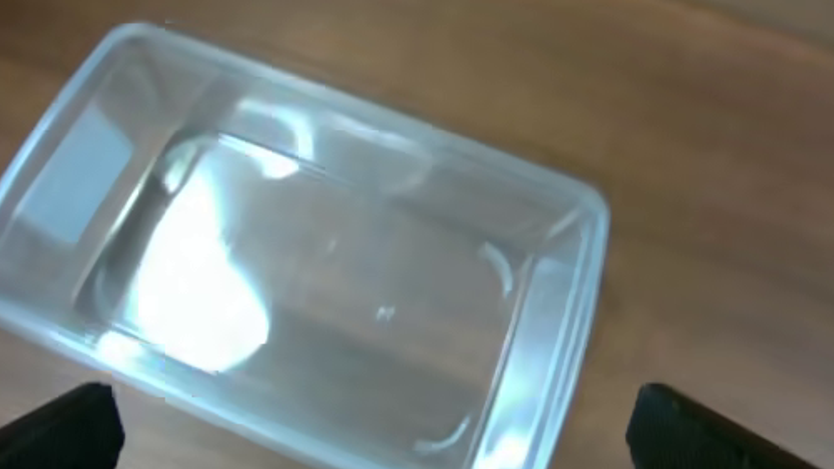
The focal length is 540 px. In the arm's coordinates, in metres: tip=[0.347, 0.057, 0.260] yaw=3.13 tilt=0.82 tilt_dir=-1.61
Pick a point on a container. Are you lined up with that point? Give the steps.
Container: pixel (321, 267)
Going straight down, the gripper lands at: (365, 419)
Offset right in the image ≈ -0.034 m
Offset up in the image ≈ 0.102 m
Image right, in the arm's axes = (cos(yaw), sin(yaw)) = (cos(3.13), sin(3.13)) = (-1.000, 0.012)
Image up, in the arm's axes = (-sin(yaw), cos(yaw)) = (-0.012, -1.000)
Move = offset right × image right + offset up × image up = -0.034 × (-1.000, 0.012) + 0.102 × (-0.012, -1.000) = (0.033, -0.102) m
Target = tip + move = (0.347, 0.057) + (0.033, -0.102) = (0.380, -0.045) m
Distance to move = √(0.033² + (-0.102)²) = 0.107 m
Lined up (within 0.02 m)? 0.107 ≥ 0.02, so no
